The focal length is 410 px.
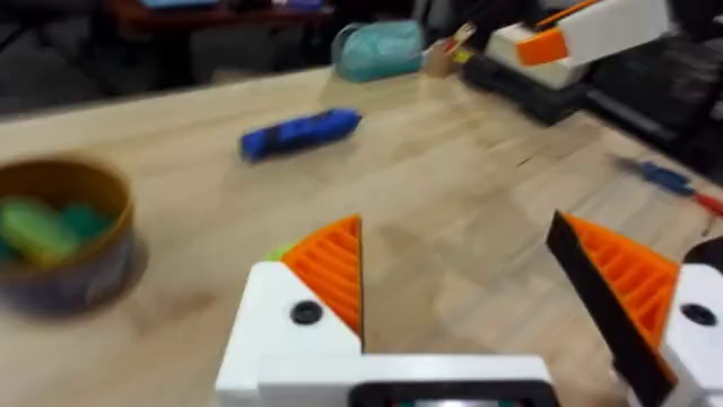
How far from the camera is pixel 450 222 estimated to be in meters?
0.579

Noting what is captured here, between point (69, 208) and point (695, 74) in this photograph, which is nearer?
point (69, 208)

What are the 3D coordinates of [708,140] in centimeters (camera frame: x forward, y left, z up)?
(165.8, -141.4, 27.0)

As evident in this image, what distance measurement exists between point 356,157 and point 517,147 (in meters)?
0.336

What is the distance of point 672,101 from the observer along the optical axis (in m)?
1.961

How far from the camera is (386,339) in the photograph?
0.428 metres

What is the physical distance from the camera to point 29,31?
219.1cm

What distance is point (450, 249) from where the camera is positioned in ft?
1.778

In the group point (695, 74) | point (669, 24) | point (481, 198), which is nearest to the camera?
point (669, 24)

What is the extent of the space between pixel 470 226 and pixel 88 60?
230.6 centimetres

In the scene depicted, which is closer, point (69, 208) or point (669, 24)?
point (669, 24)

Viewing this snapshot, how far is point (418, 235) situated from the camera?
0.547m

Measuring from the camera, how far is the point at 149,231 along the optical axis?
0.462 m

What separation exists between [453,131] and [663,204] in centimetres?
39.6

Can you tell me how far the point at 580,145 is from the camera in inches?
33.12

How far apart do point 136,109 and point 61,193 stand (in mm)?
263

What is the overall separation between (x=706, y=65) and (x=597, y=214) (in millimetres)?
1892

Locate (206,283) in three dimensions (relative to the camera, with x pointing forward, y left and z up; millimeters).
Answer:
(429, 159, -79)

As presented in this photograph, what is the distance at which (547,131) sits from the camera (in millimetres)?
857

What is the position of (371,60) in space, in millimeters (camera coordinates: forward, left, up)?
(828, -26, 296)

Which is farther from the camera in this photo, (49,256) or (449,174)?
(449,174)

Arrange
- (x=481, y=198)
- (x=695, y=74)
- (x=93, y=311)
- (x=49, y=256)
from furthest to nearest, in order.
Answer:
(x=695, y=74), (x=481, y=198), (x=93, y=311), (x=49, y=256)

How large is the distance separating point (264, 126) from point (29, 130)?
0.307 meters
